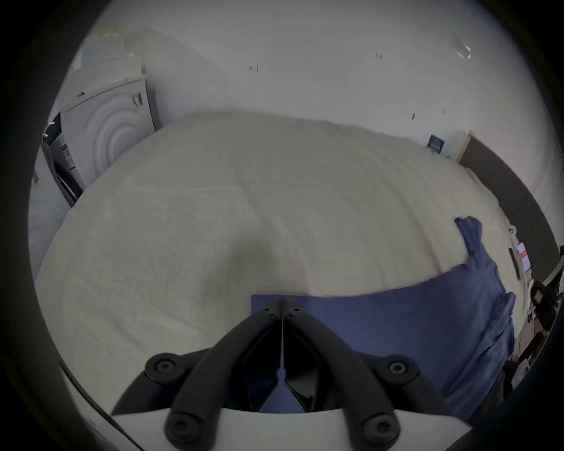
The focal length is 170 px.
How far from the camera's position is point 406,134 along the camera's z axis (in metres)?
0.787

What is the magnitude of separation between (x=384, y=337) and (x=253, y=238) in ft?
0.641

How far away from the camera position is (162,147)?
0.390m

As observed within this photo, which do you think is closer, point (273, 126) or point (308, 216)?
point (308, 216)

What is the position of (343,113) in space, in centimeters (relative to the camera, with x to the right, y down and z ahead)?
(33.9, -63.1, 75.4)

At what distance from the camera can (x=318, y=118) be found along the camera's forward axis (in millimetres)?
786

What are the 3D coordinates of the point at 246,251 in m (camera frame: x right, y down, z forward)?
(-0.043, 0.030, 0.193)

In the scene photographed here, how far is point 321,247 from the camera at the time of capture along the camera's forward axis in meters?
0.204

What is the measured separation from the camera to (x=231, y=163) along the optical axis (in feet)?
1.050

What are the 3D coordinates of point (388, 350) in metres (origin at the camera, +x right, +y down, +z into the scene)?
(0.115, 0.135, 0.122)

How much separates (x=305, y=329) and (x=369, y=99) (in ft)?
3.534

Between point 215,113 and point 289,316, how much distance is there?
97.7 cm

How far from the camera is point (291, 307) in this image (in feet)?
0.309

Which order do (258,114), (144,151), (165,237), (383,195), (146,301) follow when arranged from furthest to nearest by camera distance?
(258,114), (144,151), (383,195), (165,237), (146,301)

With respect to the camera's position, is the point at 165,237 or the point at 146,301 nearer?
the point at 146,301

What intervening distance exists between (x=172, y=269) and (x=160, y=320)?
0.209ft

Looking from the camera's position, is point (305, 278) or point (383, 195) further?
point (383, 195)

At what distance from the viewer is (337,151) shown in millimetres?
414

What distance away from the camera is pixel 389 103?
66.0 centimetres

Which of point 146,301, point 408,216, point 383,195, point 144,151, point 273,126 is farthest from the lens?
point 273,126

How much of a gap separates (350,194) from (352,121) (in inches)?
31.18

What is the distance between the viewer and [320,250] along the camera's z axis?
0.202 m

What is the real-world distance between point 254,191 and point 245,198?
0.066 feet
